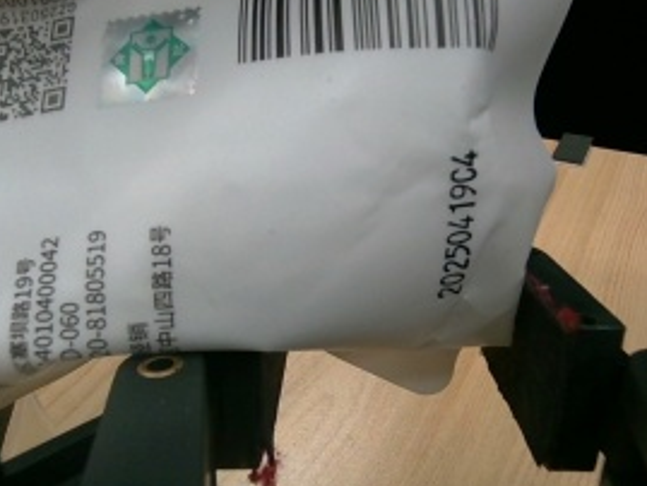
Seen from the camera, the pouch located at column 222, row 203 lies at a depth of 2.2 inches.
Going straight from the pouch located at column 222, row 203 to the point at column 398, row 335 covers 1.1 inches.
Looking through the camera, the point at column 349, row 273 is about 2.3 inches away.
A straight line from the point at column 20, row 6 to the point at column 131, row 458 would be 2.2 inches long.
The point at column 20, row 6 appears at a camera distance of 2.6 inches.
